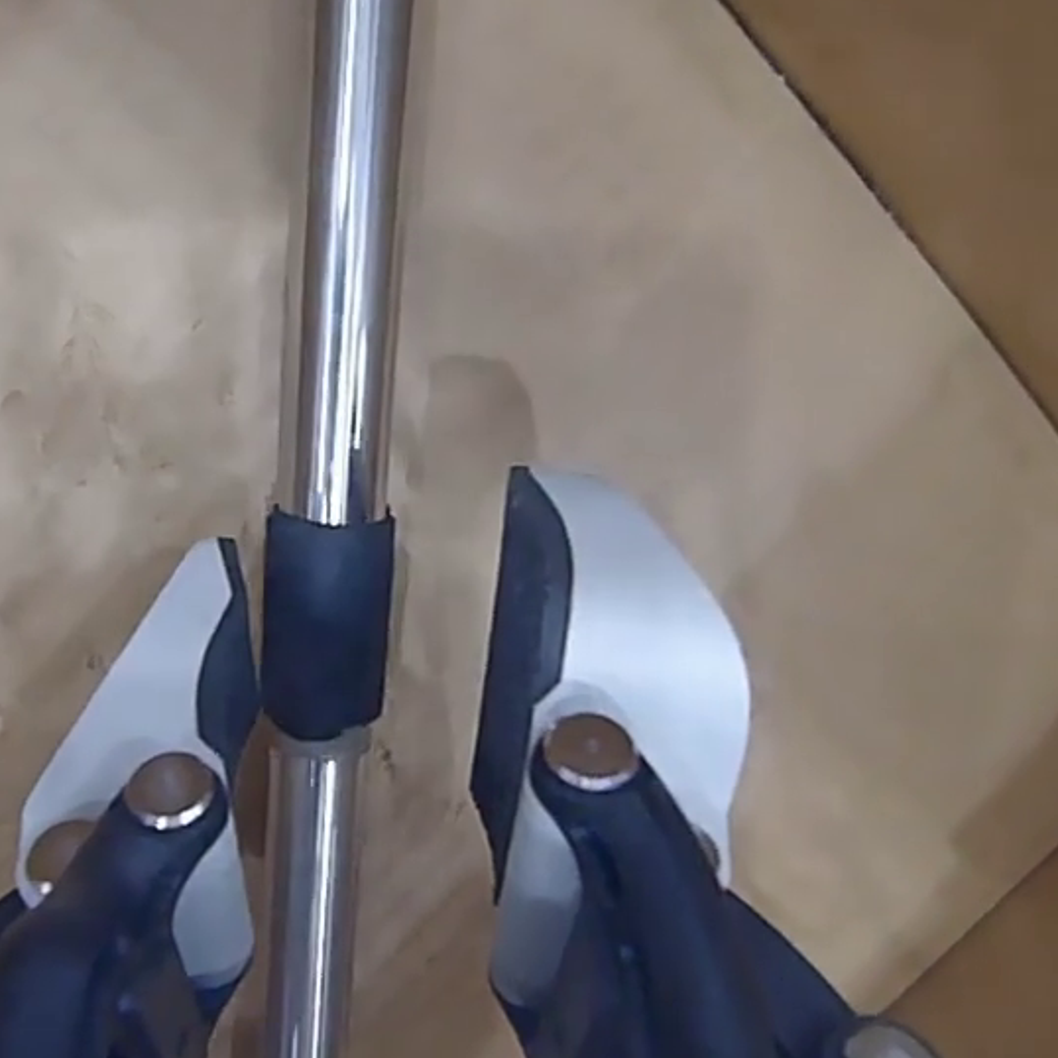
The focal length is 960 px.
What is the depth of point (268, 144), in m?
0.144
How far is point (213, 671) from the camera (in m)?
0.107
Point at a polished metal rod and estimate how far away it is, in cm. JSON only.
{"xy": [358, 115], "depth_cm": 13.1}
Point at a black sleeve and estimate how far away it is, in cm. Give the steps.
Location: (327, 624)
Opposite edges: (318, 741), (331, 525)
Span in the image = sqrt((331 - 318)^2 + (741 - 525)^2) = 216 px
Physical span: about 3.4 cm
Distance = focal length * physical span / span in the image = 960 * 3.4 / 216 = 15.1 cm
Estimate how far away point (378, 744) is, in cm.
16.9
